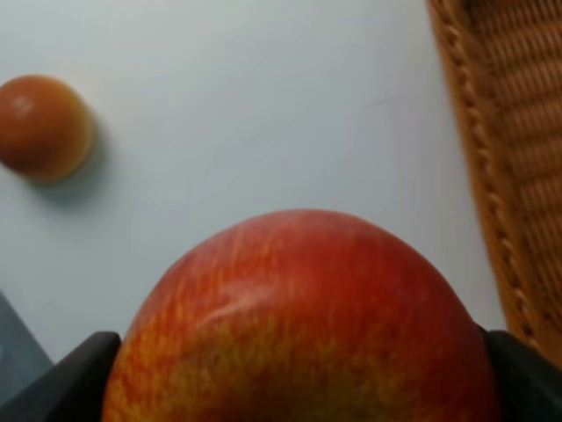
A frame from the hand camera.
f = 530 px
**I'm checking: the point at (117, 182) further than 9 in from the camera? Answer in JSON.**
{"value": true}

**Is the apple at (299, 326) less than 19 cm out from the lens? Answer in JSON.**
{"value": true}

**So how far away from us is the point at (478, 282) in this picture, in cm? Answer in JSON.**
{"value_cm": 34.7}

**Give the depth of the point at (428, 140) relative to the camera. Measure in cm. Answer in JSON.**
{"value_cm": 34.9}

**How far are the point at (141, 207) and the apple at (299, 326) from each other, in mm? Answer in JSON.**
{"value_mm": 296}

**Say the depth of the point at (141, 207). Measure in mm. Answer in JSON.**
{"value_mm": 366}

